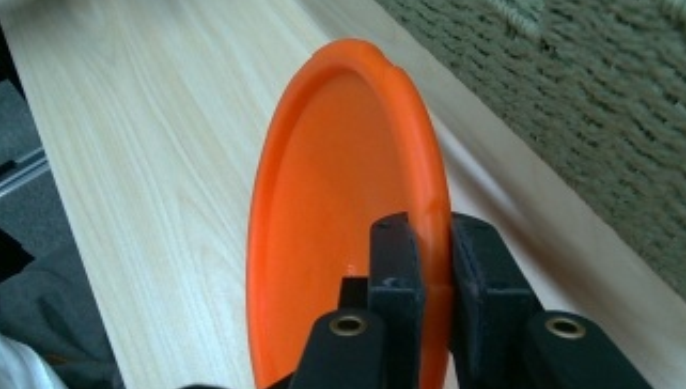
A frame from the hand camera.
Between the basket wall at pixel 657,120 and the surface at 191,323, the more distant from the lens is the surface at 191,323.
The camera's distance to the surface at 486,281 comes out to seven centimetres.
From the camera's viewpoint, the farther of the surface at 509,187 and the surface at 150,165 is the surface at 150,165.
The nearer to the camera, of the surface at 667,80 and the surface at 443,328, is the surface at 443,328.
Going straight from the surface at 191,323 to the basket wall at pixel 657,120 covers twenty-four centimetres.
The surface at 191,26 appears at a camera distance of thirty-seven centimetres.
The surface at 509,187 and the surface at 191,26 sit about twenty-seven centimetres from each other.
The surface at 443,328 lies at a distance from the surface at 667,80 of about twelve centimetres.
